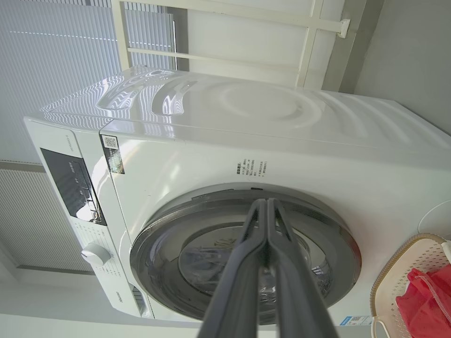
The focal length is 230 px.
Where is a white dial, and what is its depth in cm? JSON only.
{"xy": [96, 255], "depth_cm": 49.9}
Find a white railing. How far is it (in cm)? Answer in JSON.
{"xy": [313, 22], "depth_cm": 105.5}
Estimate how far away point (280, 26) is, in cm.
108.2
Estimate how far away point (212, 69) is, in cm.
118.5
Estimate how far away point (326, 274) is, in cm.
49.4
